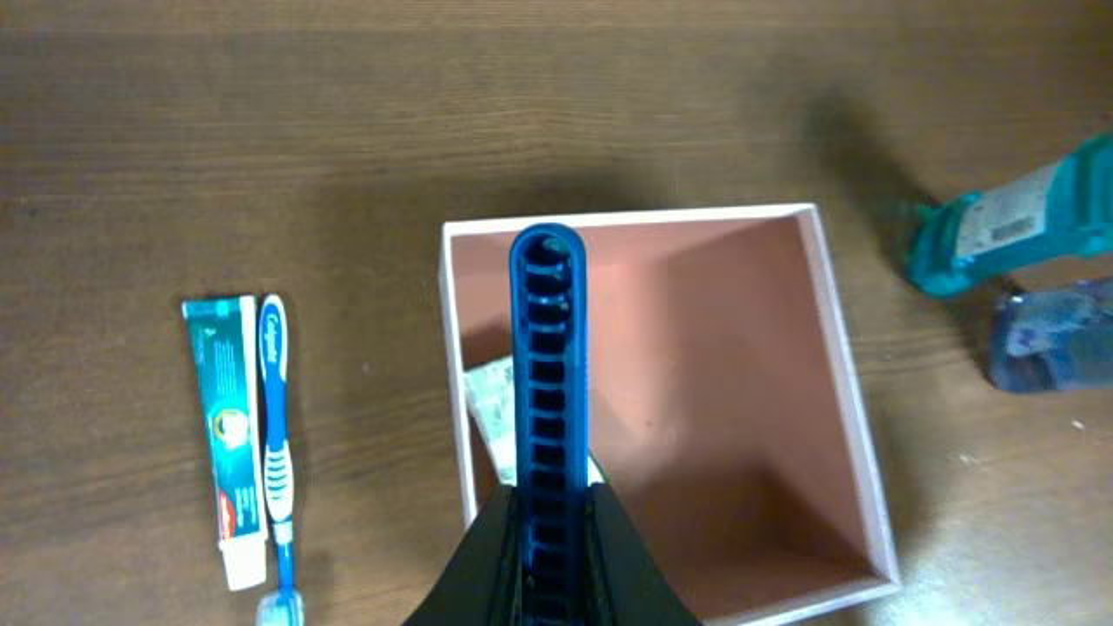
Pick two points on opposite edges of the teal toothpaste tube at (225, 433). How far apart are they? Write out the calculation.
Physical size ≈ 14.7 cm
Edges: (218, 299), (234, 589)
Size in the image = √((234 − 218)² + (589 − 299)²) = 290 px
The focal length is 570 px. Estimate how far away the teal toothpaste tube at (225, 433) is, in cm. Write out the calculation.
Depth = focal length × physical size ÷ size in the image = 570 × 14.7 ÷ 290 = 28.9 cm
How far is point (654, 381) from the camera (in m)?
0.354
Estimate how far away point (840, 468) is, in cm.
29.2
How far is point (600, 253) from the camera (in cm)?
32.6
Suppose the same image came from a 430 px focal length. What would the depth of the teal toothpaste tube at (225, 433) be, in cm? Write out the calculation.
Depth = focal length × physical size ÷ size in the image = 430 × 14.7 ÷ 290 = 21.8 cm
